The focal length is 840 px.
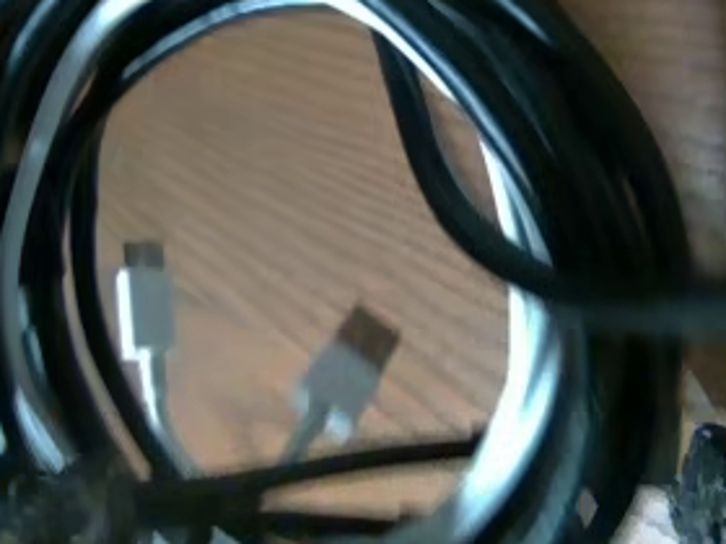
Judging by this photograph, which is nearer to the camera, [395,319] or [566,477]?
[566,477]

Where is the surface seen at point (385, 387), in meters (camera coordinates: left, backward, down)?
(-0.006, -0.218, 0.029)

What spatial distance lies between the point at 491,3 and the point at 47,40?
0.06m

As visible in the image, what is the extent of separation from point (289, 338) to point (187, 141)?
7.3cm

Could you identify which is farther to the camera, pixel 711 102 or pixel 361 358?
pixel 361 358

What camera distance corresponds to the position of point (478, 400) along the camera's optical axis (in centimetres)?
19.2

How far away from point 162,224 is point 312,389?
9.2cm

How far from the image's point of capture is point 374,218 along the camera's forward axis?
0.20 meters

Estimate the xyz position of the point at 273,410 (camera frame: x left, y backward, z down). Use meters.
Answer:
(0.028, -0.267, 0.043)

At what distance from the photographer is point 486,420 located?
0.627 feet

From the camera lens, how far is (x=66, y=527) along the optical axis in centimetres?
8.9

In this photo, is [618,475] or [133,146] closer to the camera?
[618,475]

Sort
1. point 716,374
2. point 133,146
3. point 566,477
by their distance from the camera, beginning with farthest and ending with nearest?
point 133,146 > point 716,374 > point 566,477

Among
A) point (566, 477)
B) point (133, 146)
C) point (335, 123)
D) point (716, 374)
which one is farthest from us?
point (133, 146)

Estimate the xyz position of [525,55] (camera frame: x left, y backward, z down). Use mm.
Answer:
(-20, -102, -27)

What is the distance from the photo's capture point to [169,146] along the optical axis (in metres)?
0.28

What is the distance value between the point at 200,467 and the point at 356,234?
0.15 m

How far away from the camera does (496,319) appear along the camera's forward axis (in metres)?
0.18

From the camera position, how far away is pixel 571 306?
10.8 cm

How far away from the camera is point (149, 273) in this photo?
314 mm

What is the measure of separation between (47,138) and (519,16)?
0.07 meters

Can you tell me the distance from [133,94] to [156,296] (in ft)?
0.24

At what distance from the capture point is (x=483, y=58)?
101 mm
